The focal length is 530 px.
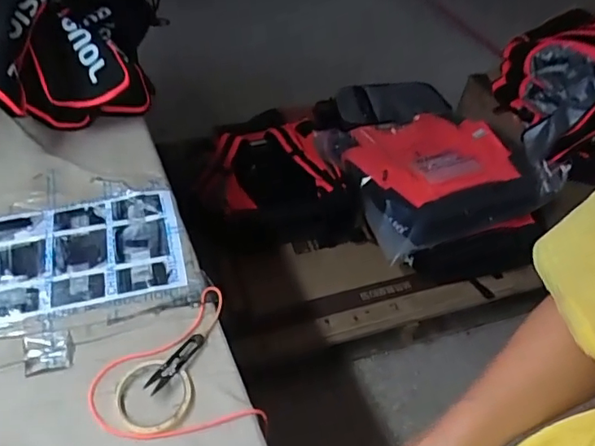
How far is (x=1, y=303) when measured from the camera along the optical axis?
2.345ft

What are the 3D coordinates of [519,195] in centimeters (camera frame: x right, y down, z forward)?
(64.0, -7.9, 152.0)

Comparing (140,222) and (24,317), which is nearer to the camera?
(24,317)

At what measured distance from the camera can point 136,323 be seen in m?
0.708

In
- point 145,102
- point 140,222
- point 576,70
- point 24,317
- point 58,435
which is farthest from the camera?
point 576,70

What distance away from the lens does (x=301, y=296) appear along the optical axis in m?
1.563

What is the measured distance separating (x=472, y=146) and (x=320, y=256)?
598 mm

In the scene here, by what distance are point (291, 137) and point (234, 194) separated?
0.379 meters

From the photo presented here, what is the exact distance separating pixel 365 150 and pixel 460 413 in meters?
1.295

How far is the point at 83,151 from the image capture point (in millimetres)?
929

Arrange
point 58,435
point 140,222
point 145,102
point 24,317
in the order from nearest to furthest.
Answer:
point 58,435 → point 24,317 → point 140,222 → point 145,102

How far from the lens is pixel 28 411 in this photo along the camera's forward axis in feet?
2.028

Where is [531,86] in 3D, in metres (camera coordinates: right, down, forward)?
(0.763, -0.444, 1.717)

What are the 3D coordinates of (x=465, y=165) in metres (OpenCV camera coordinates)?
(0.512, -0.174, 1.603)

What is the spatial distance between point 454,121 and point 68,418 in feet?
5.192

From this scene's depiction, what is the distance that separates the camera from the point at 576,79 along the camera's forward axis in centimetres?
165.7

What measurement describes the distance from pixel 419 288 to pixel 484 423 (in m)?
1.123

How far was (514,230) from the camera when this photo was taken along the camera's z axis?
1.539m

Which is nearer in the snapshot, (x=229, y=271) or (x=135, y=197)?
(x=135, y=197)

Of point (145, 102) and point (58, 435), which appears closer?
point (58, 435)

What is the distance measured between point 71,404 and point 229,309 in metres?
0.868

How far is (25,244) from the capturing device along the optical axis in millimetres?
791

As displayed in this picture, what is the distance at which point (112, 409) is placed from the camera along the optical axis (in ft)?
2.034
